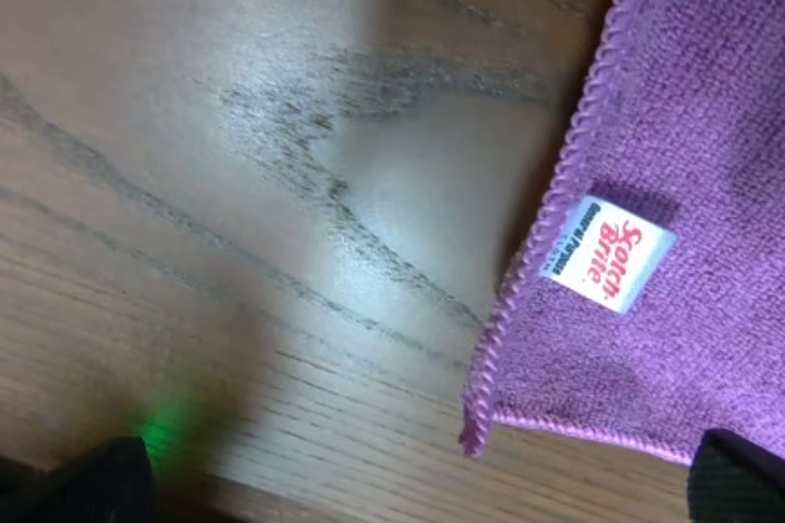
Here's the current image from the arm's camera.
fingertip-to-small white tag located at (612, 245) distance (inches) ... 2.5
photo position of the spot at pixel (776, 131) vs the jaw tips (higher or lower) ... higher
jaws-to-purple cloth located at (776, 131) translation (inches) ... 2.9 to the right, 1.7 up and 1.7 forward
